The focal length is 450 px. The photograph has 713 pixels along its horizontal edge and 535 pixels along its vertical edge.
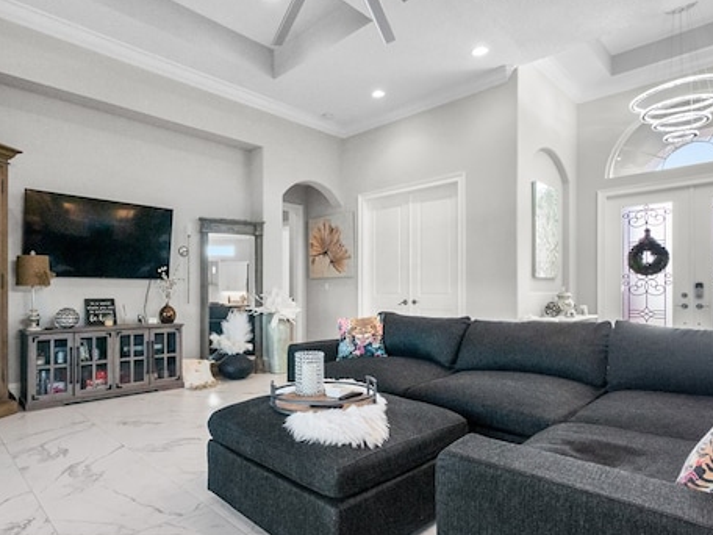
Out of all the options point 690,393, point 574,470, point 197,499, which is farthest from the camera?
point 690,393

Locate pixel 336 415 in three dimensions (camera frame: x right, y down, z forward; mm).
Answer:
(-82, 587, 1711)

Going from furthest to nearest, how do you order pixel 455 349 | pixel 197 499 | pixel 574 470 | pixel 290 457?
1. pixel 455 349
2. pixel 197 499
3. pixel 290 457
4. pixel 574 470

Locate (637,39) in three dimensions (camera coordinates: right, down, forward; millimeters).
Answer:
(3018, -2440, 5350)

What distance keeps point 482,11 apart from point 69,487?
4.32 metres

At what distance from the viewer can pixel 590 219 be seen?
5.85 metres

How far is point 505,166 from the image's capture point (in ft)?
15.6

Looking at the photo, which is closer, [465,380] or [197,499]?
[197,499]

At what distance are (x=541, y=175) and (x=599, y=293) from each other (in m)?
1.67

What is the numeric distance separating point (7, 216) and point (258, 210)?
103 inches

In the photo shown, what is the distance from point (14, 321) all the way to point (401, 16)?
4172 mm

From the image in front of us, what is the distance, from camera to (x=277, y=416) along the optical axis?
6.28 feet

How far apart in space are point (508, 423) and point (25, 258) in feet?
12.6

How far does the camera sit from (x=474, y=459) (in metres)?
1.11

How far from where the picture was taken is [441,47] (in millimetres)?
4319

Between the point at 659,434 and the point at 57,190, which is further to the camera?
the point at 57,190

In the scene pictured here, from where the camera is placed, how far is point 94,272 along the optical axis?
162 inches

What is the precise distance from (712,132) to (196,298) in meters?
5.95

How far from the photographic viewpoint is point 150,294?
15.1 ft

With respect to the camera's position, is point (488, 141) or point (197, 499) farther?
point (488, 141)

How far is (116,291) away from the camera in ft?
14.2

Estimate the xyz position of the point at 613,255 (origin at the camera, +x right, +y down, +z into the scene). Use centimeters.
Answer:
(310, -11, 573)

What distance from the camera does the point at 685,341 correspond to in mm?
2530
